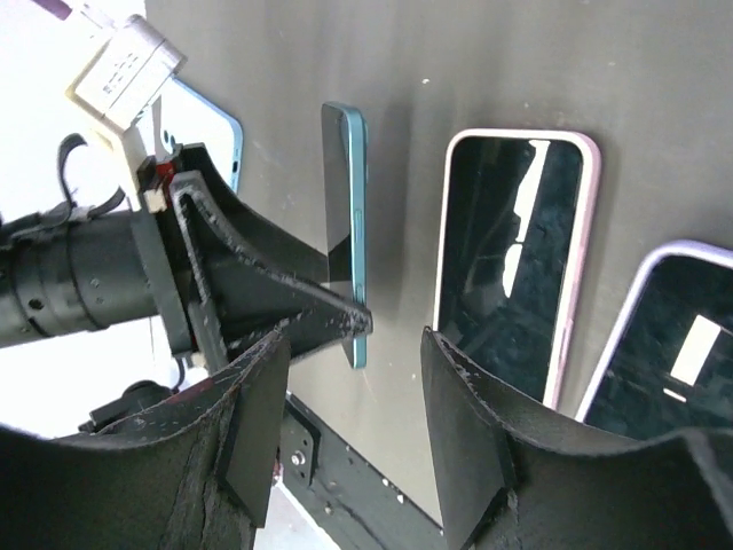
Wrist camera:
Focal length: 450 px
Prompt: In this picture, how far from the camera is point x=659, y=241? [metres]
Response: ~0.184 metres

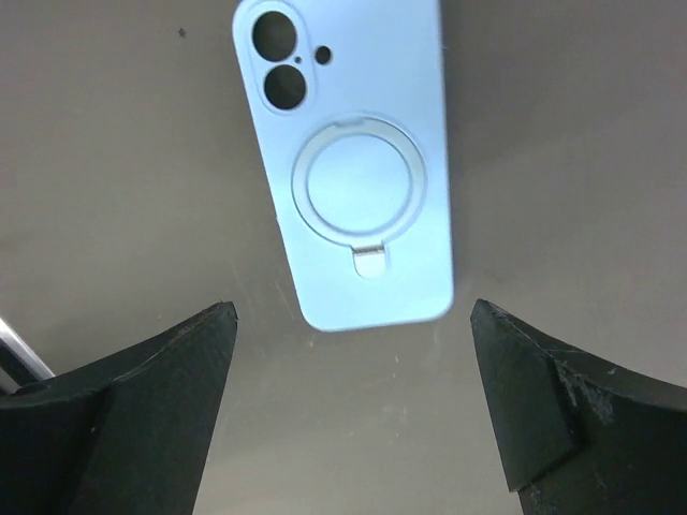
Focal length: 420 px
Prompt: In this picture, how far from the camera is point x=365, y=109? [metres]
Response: ~0.163 metres

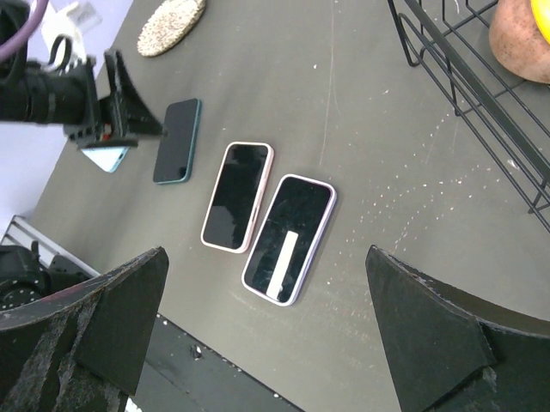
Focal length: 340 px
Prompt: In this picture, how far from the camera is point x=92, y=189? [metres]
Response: ~0.624 metres

